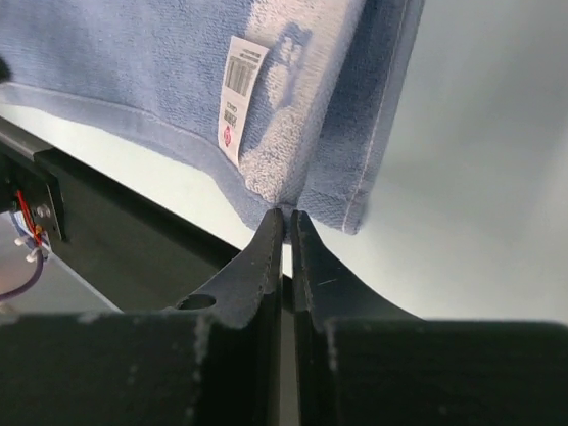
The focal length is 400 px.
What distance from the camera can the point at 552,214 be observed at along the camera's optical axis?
13.4 centimetres

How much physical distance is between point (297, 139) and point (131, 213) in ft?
0.637

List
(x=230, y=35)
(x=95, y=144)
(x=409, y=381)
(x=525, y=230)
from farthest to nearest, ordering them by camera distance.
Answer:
(x=95, y=144) → (x=230, y=35) → (x=525, y=230) → (x=409, y=381)

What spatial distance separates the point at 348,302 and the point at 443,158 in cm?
9.8

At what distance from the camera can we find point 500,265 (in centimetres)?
15.1

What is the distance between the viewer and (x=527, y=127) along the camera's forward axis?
0.429 ft

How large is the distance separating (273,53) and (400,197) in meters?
0.087

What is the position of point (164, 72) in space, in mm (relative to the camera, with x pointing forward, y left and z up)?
(240, 73, 87)

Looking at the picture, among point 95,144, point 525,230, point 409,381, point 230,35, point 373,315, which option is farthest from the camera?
point 95,144

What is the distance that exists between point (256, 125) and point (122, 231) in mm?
195

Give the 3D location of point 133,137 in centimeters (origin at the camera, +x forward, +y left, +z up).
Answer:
(28.2, 10.9, 5.5)

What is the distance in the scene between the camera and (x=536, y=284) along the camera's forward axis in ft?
0.474

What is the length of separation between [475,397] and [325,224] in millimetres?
165

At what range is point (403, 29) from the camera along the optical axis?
0.485 feet

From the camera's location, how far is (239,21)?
191mm

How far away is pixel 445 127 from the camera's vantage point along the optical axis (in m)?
0.147

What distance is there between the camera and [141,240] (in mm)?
315

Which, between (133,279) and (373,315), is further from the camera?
(133,279)

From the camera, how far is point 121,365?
0.034 m

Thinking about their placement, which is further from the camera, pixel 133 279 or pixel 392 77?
pixel 133 279

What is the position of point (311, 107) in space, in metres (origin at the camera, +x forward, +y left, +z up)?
(0.166, -0.011, 0.045)

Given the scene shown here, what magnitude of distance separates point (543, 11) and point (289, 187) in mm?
109
